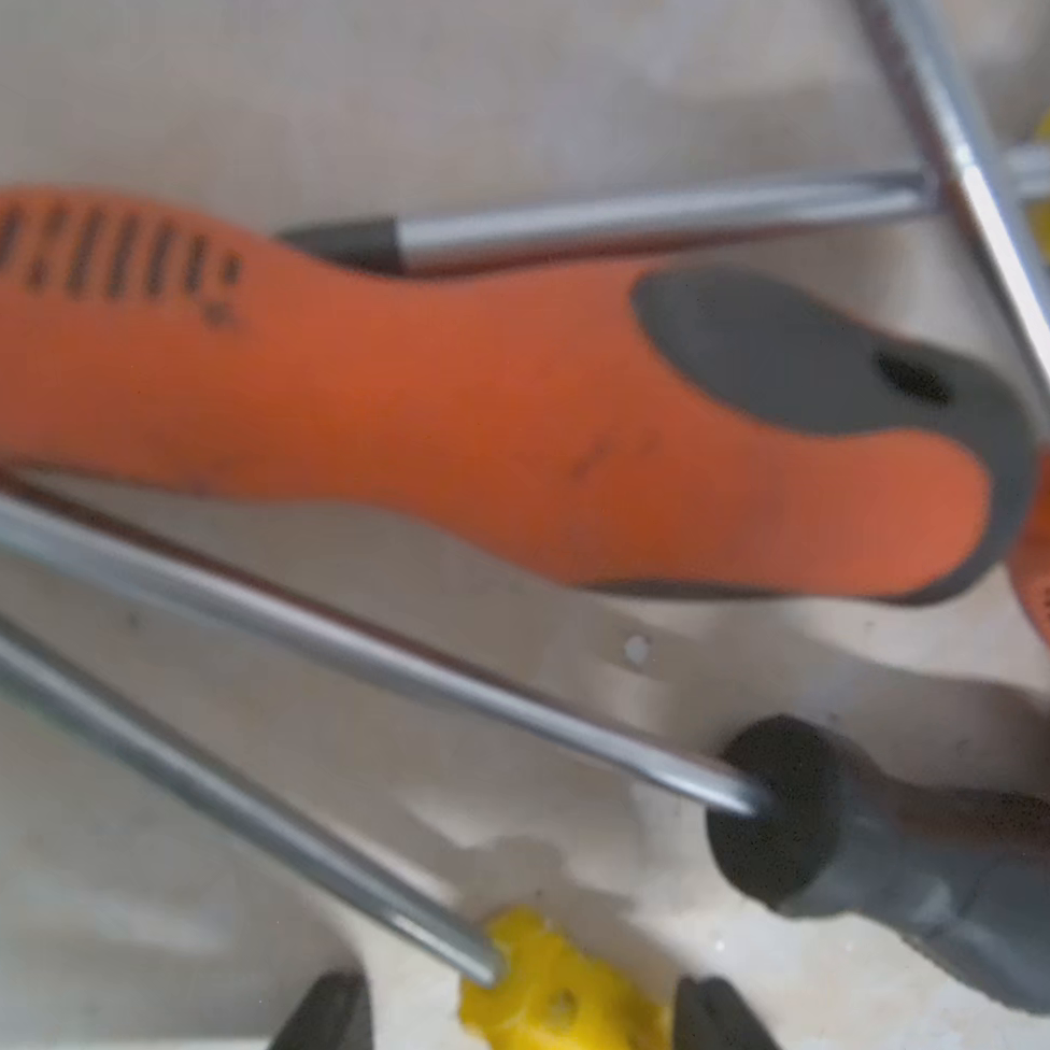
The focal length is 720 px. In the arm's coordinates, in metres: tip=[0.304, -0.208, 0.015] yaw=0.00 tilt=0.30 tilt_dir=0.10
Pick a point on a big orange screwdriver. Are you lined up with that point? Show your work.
Big orange screwdriver: pixel (449, 398)
Going straight down, the gripper lands at: (496, 993)
Error right in the image ≈ -0.007 m
Error up in the image ≈ 0.076 m
Image right, in the arm's axes = (cos(yaw), sin(yaw)) = (cos(0.00), sin(0.00)) = (1.000, 0.000)
Image up, in the arm's axes = (-sin(yaw), cos(yaw)) = (0.000, 1.000)
Move = error right × image right + error up × image up = -0.007 × (1.000, 0.000) + 0.076 × (0.000, 1.000) = (-0.007, 0.076) m
Target = tip + move = (0.304, -0.208) + (-0.007, 0.076) = (0.297, -0.132) m
Length of the move = √((-0.007)² + 0.076²) = 0.076 m
Lined up (within 0.02 m)? 0.076 ≥ 0.02, so no
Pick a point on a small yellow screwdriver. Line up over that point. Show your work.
Small yellow screwdriver: pixel (569, 1022)
Going straight down, the gripper lands at: (496, 993)
Error right in the image ≈ 0.007 m
Error up in the image ≈ 0.001 m
Image right, in the arm's axes = (cos(yaw), sin(yaw)) = (cos(0.00), sin(0.00)) = (1.000, 0.000)
Image up, in the arm's axes = (-sin(yaw), cos(yaw)) = (0.000, 1.000)
Move = error right × image right + error up × image up = 0.007 × (1.000, 0.000) + 0.001 × (0.000, 1.000) = (0.007, 0.001) m
Target = tip + move = (0.304, -0.208) + (0.007, 0.001) = (0.311, -0.207) m
Length of the move = √(0.007² + 0.001²) = 0.007 m
Lined up already (within 0.02 m)? 0.007 < 0.02, so yes
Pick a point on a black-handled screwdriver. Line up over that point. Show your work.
Black-handled screwdriver: pixel (951, 888)
Going straight down, the gripper lands at: (496, 993)
Error right in the image ≈ 0.051 m
Error up in the image ≈ 0.019 m
Image right, in the arm's axes = (cos(yaw), sin(yaw)) = (cos(0.00), sin(0.00)) = (1.000, 0.000)
Image up, in the arm's axes = (-sin(yaw), cos(yaw)) = (0.000, 1.000)
Move = error right × image right + error up × image up = 0.051 × (1.000, 0.000) + 0.019 × (0.000, 1.000) = (0.051, 0.019) m
Target = tip + move = (0.304, -0.208) + (0.051, 0.019) = (0.355, -0.189) m
Length of the move = √(0.051² + 0.019²) = 0.054 m
Lined up already (within 0.02 m)? 0.054 ≥ 0.02, so no
